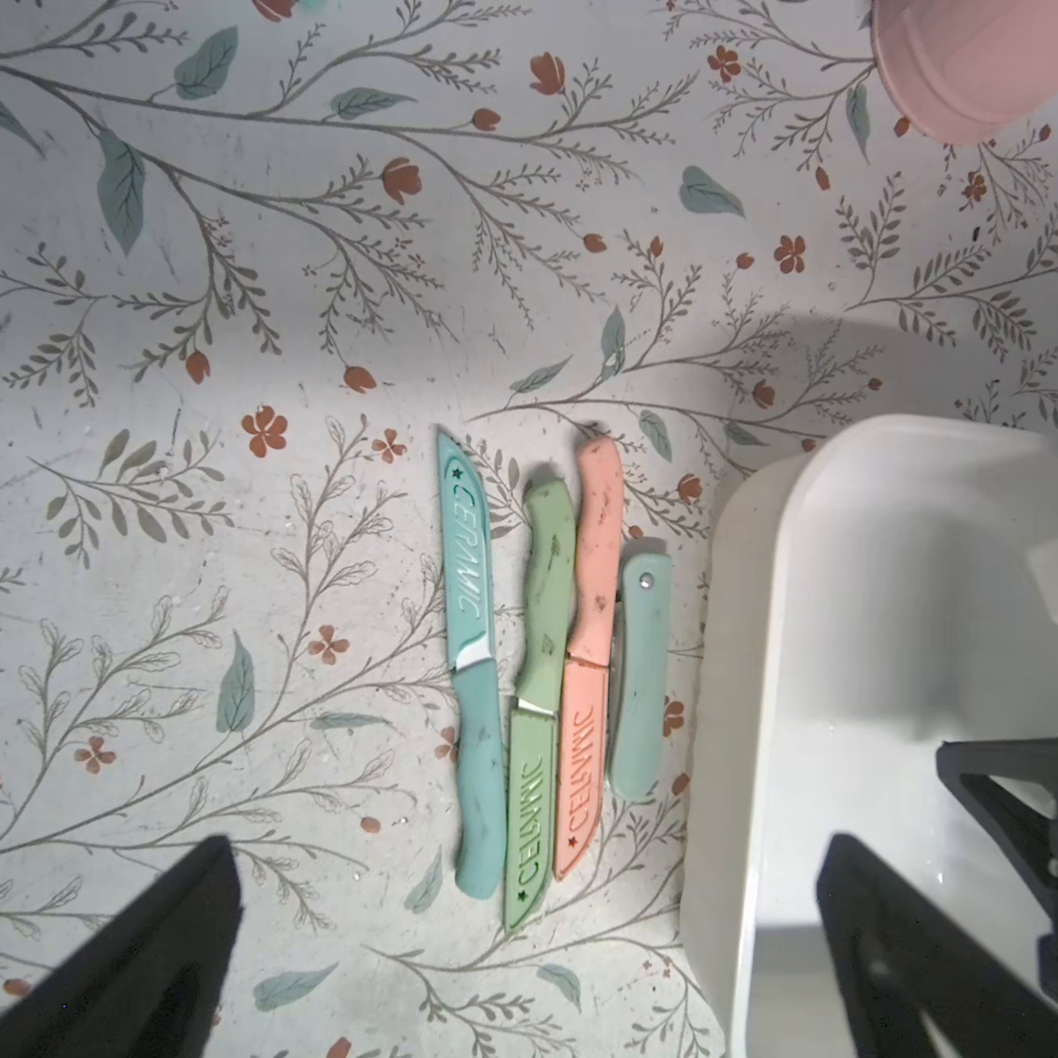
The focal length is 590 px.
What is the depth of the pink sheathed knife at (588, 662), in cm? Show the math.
True size ≈ 16.7 cm
Endpoints: (576, 865), (603, 437)
Size in the image = √((603 - 576)² + (865 - 437)²) = 429 px
Distance = focal length · true size / size in the image = 590 · 16.7 / 429 = 23.0 cm
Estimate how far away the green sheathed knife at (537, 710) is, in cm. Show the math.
True size ≈ 17.2 cm
Endpoints: (523, 923), (553, 479)
Size in the image = √((553 - 523)² + (923 - 479)²) = 445 px
Distance = focal length · true size / size in the image = 590 · 17.2 / 445 = 22.8 cm
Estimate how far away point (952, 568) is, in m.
0.278
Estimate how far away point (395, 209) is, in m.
0.230
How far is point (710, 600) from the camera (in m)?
0.252
